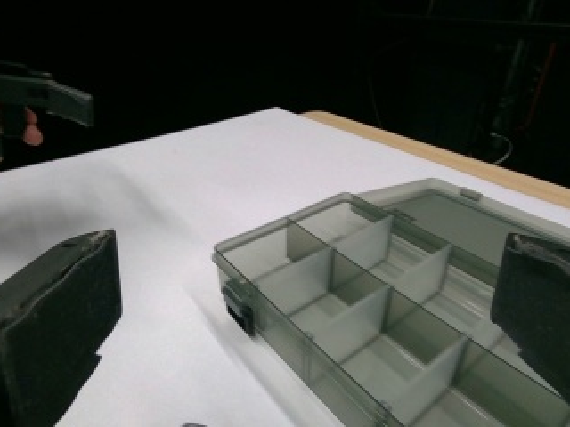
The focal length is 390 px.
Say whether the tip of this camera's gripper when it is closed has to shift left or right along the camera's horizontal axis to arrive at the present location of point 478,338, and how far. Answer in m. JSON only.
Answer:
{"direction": "right", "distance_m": 0.106}

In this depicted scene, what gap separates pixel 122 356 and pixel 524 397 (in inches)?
8.48

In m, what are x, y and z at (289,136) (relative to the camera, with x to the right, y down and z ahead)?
(0.006, -0.112, 0.564)

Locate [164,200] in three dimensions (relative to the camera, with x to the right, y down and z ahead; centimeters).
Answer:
(-12.8, -1.4, 40.7)

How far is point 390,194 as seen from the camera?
36.7 cm

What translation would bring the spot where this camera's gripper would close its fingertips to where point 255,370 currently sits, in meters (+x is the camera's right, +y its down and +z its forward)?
(-0.021, 0.085, 0.112)

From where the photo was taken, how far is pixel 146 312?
265 millimetres

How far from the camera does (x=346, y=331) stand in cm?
21.5

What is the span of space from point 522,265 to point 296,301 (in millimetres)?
189

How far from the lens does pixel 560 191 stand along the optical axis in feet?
1.43

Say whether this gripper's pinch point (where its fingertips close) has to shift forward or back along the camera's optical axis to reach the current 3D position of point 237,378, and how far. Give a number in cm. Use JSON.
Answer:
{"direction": "forward", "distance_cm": 10.7}

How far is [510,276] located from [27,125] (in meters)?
0.35

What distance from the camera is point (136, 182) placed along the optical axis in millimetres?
446

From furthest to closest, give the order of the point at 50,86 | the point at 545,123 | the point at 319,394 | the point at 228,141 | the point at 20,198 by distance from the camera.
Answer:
the point at 545,123 → the point at 228,141 → the point at 20,198 → the point at 50,86 → the point at 319,394

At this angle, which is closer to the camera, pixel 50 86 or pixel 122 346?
pixel 122 346

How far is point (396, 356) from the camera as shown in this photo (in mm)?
231

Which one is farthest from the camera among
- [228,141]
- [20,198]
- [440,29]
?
[440,29]

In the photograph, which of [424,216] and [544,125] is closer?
[424,216]

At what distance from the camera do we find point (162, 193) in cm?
42.0

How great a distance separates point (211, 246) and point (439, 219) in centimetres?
20.5

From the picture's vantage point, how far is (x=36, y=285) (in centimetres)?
6.0

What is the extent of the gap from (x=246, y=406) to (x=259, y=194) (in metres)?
0.24

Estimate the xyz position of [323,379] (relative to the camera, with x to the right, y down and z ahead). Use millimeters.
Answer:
(19, 83, 194)

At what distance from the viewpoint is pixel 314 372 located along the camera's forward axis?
0.654 feet

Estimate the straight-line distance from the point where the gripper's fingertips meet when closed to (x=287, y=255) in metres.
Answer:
0.20

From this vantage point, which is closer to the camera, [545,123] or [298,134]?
[298,134]
